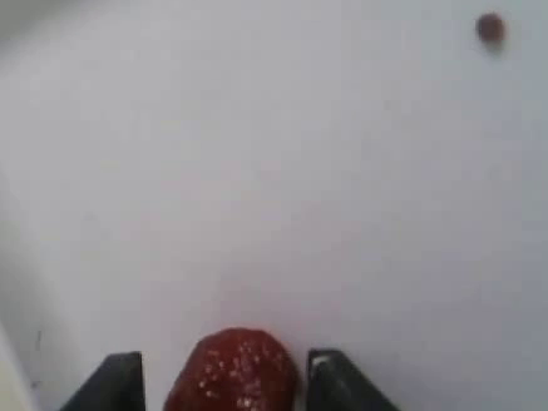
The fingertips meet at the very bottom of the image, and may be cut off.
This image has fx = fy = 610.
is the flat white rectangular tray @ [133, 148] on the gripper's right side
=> no
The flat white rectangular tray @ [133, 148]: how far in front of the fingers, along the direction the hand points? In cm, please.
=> 2.7cm
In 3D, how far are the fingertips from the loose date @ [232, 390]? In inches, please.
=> 0.1in
